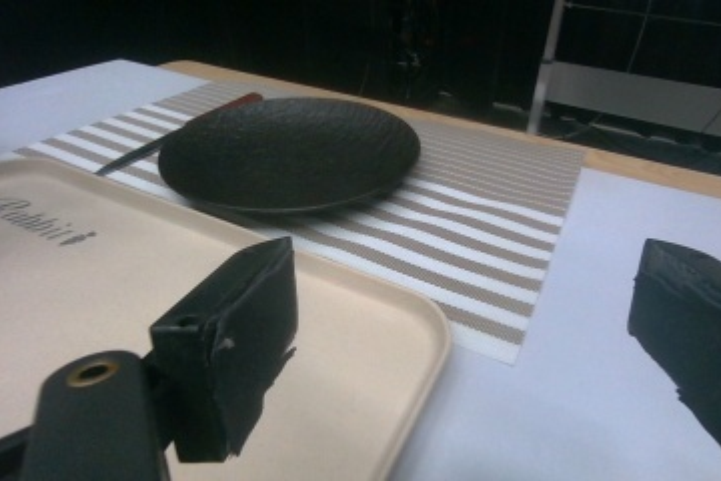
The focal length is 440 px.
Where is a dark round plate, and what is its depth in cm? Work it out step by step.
Pixel: (283, 155)
Endpoints: (161, 155), (417, 155)
Span in pixels = 417 - 161 = 256 px
Actual span ≈ 20.0 cm
Depth = focal length * actual span / span in pixels = 440 * 20.0 / 256 = 34.4 cm
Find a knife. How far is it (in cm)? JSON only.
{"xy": [141, 153], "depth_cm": 38.0}
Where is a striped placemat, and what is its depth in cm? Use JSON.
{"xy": [457, 235], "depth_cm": 30.9}
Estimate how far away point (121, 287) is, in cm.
24.9
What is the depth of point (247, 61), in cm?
156.5
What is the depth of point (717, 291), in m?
0.072
